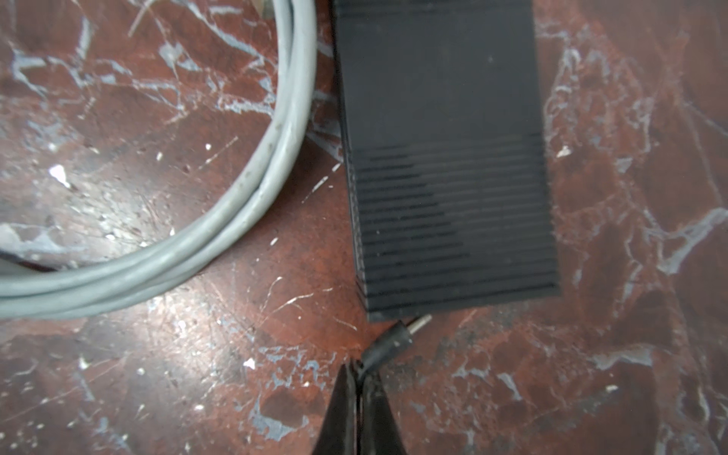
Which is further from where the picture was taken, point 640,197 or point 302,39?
point 640,197

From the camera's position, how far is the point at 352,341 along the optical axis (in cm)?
10.6

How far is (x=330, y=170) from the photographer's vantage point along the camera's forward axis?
0.346ft

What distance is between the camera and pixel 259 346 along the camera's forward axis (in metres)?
0.10

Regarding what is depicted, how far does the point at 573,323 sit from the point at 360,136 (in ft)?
0.40

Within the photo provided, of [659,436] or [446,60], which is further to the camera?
[659,436]

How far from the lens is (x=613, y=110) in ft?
0.38

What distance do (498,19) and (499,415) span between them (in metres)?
0.14

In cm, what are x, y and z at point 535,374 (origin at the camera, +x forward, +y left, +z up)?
(11.3, -8.0, -6.0)

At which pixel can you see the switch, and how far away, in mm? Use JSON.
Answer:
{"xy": [444, 157], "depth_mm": 83}

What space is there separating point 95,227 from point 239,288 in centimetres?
5.8

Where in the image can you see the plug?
(388, 346)

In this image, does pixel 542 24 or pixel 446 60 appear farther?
pixel 542 24

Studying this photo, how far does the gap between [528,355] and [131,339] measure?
0.539 feet

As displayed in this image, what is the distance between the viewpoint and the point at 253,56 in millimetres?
103

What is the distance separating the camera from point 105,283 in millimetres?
83

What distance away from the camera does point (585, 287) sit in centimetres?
11.5

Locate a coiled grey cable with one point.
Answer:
(220, 220)

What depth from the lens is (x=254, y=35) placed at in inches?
4.04

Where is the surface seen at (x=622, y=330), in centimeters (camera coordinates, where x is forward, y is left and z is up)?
(11.7, -12.2, -4.3)
